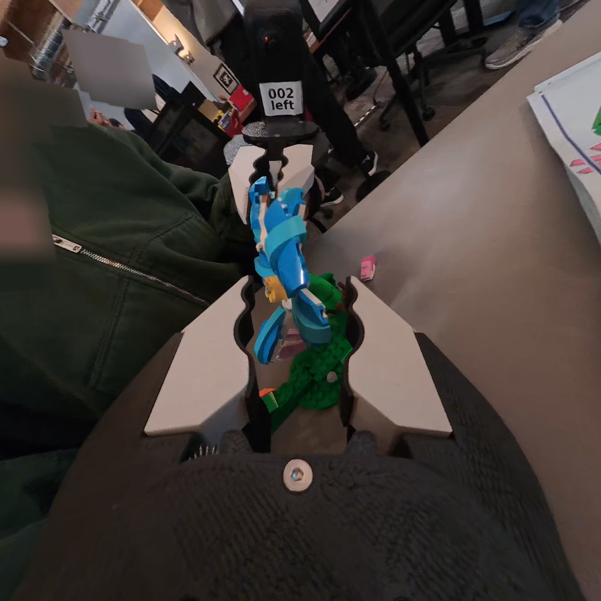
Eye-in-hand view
how far away is point (493, 269) from the camera in this shot
Measure in centimeters. Roughly is fine. Tell me briefly.

The distance from the camera to point (493, 269) is 15 centimetres.

Out of point (263, 333) and point (415, 282), which one is the farther away? Answer in a sentence.

Looking at point (263, 333) and point (415, 282), the one further back is point (415, 282).

If I'm looking through this camera, how far away is point (598, 447) in centimeters? Roughly is fine. Tell me briefly.

The z-distance from the camera to point (598, 447) is 9 centimetres.

camera to point (107, 325) distance pls
Measure in centimeters. Roughly is fine. Tell me briefly.

Along the camera's viewing axis, point (107, 325) is 29 centimetres out.

Estimate the distance between the camera and point (224, 5). Measure in centimeters. Roughly is fine. Tell me briefly.

Point (224, 5) appears at a camera distance of 108 centimetres.

If you measured straight from point (224, 5) to point (263, 333) with a ruler, what would you get in centimeters? Roughly is fine. Answer in a sentence.

The direct distance between point (224, 5) and point (263, 333) works out to 161 centimetres.

Estimate how far from the lens point (345, 23) is. Measure in centimeters. Roughly is fine. Tell me briefly.

The z-distance from the camera to point (345, 23) is 152 centimetres.

